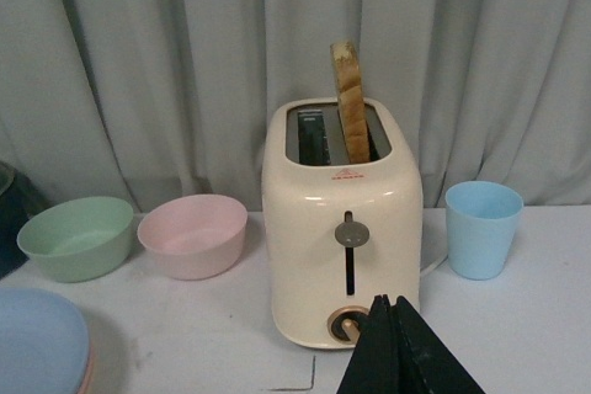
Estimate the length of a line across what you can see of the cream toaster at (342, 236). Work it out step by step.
Actual span: about 18.9 cm
Endpoints: (342, 132), (342, 347)
Apparent span = 347 - 132 = 215 px
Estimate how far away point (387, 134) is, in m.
0.43
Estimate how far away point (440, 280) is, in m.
0.52
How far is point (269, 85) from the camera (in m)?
0.51
